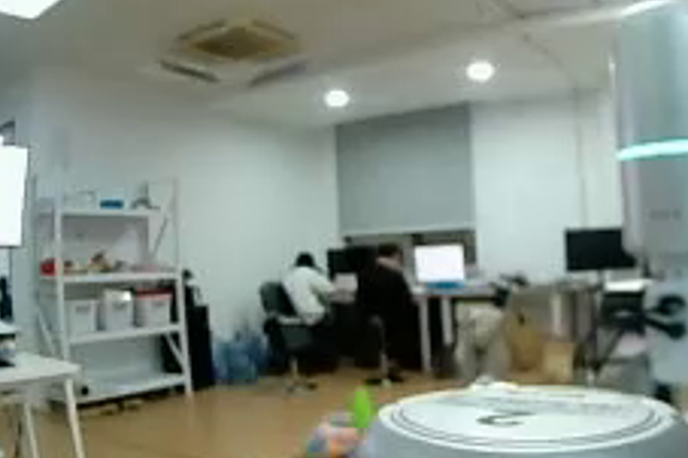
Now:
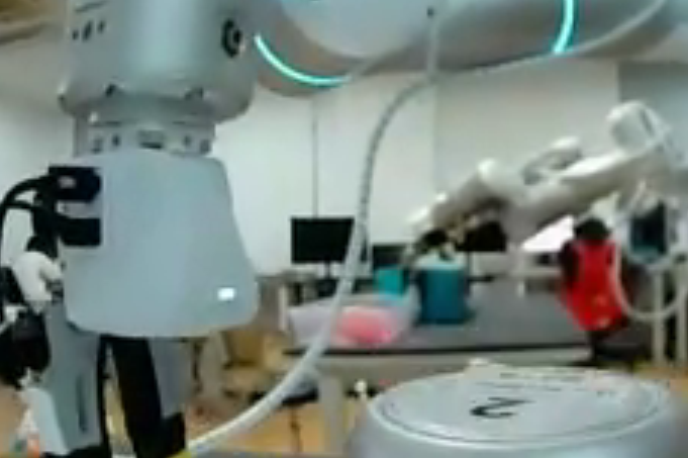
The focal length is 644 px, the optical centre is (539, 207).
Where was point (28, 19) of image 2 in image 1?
[289, 57]
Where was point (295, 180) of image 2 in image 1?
[564, 194]
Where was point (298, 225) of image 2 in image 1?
[571, 237]
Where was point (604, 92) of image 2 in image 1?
out of view
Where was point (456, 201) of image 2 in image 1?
out of view
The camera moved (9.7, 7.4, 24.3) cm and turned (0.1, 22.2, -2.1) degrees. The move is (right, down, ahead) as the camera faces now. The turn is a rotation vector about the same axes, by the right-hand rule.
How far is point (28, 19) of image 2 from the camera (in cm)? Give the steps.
Match in image 1: (289, 57)
Lens distortion: too large to triangulate
Estimated depth ≈ 326.3 cm
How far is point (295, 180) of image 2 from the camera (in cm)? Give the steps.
Match in image 1: (564, 194)
Lens distortion: too large to triangulate
Estimated depth ≈ 482.6 cm
